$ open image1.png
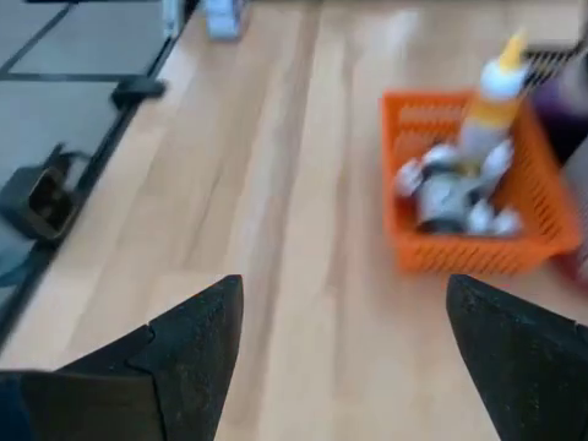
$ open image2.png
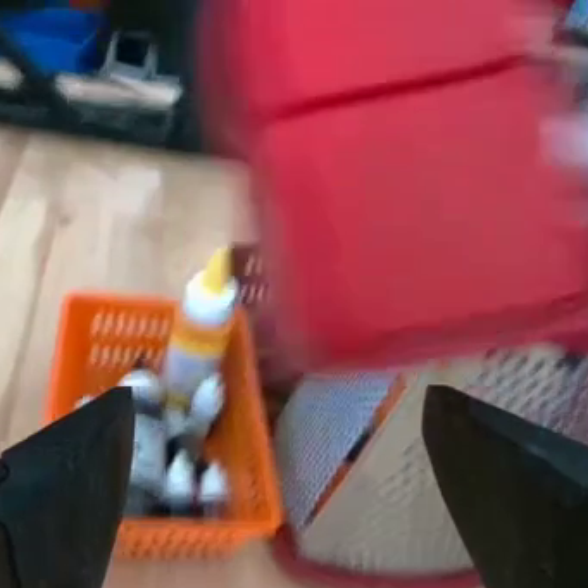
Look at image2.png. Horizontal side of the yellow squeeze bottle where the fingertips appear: right
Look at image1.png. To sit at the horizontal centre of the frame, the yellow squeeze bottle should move left.
